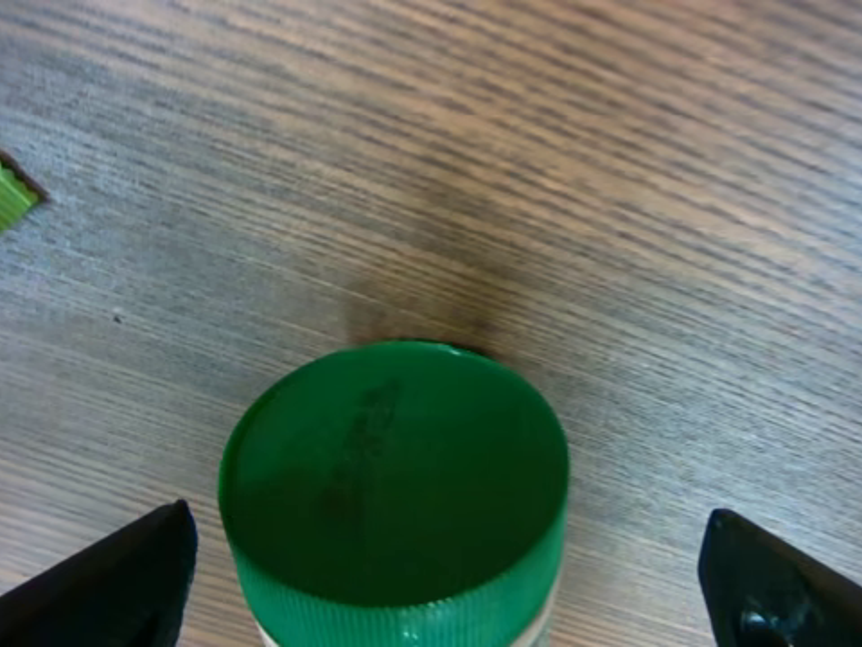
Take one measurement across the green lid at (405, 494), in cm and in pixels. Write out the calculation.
Physical size ≈ 5.9 cm
Endpoints: (219, 494), (564, 494)
Apparent size = 564 - 219 = 345 px
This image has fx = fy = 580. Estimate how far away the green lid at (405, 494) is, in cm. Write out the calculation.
Distance = focal length * physical size / apparent size = 580 * 5.9 / 345 = 9.9 cm
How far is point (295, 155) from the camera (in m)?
0.116
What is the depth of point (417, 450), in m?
0.105
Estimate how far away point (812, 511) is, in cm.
15.4
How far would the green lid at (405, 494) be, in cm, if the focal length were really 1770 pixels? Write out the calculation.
Distance = focal length * physical size / apparent size = 1770 * 5.9 / 345 = 30.3 cm
